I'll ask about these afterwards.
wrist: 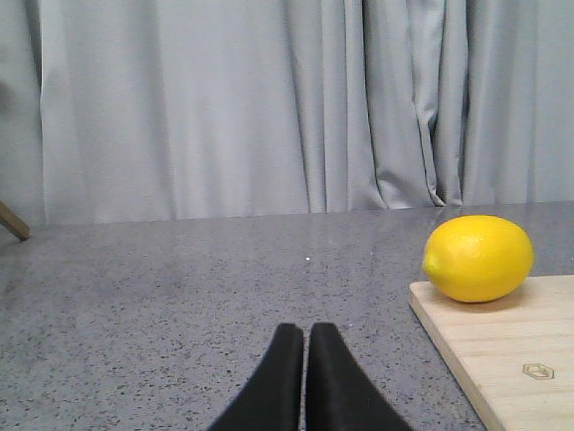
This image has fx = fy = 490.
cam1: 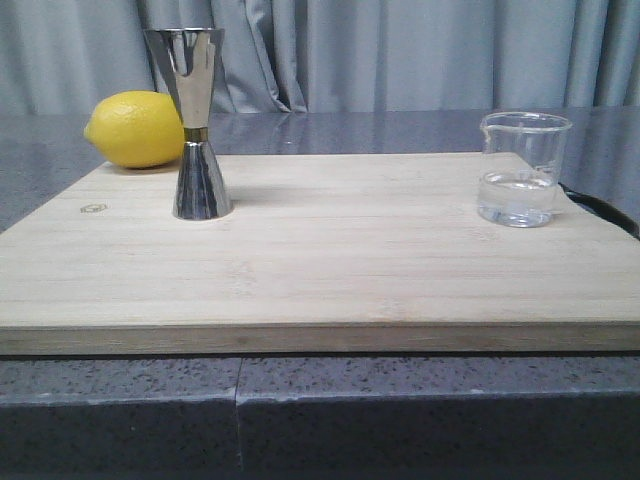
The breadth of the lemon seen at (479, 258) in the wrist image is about 7.9 centimeters.
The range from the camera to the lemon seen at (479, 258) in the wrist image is 34.1 centimeters.
